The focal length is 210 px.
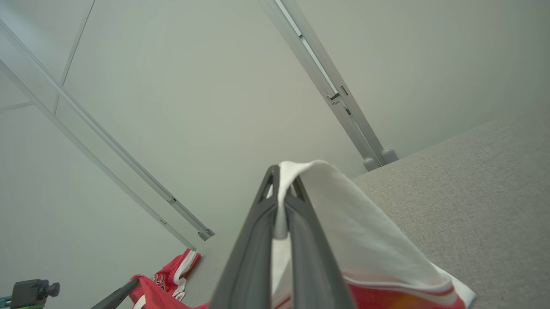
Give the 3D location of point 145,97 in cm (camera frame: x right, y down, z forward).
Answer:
(-55.3, -24.1, 89.0)

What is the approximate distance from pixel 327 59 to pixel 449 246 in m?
0.55

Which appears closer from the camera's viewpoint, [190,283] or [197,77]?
[190,283]

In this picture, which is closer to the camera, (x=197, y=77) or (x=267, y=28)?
(x=267, y=28)

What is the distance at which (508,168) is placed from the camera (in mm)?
261

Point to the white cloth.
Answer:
(343, 214)

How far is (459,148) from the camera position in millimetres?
346

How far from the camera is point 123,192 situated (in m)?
1.01

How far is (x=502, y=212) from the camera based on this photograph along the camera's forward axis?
0.23 meters

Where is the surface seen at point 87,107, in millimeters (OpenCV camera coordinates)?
(-939, -234, 1026)

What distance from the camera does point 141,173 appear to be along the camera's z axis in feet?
3.65

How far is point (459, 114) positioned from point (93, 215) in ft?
4.58

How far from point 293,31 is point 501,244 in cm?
63.6

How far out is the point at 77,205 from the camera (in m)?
0.87

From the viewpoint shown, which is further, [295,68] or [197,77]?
[197,77]

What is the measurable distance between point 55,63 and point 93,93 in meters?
0.22

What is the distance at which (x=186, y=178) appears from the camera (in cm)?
106.7

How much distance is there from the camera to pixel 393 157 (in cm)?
70.4
